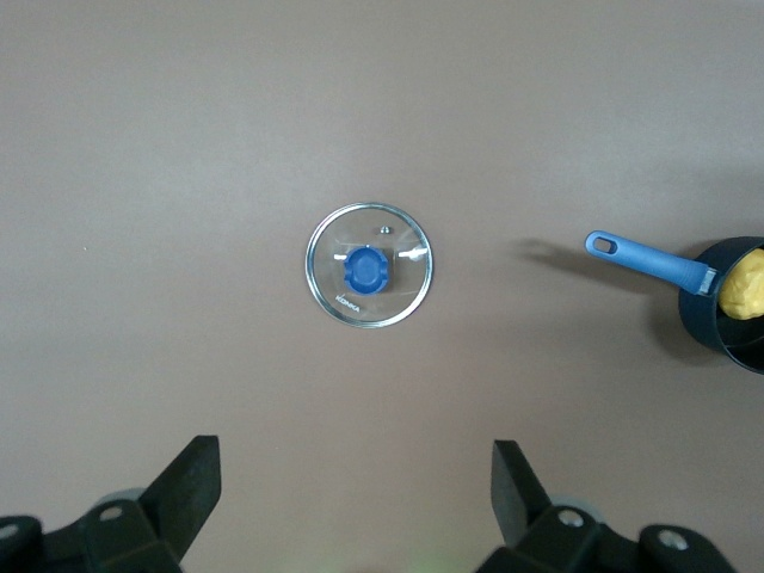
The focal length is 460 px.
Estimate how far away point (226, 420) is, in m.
0.68
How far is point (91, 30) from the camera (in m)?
0.60
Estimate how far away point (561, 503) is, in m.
0.68
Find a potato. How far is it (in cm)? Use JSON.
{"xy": [741, 295], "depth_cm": 57.5}
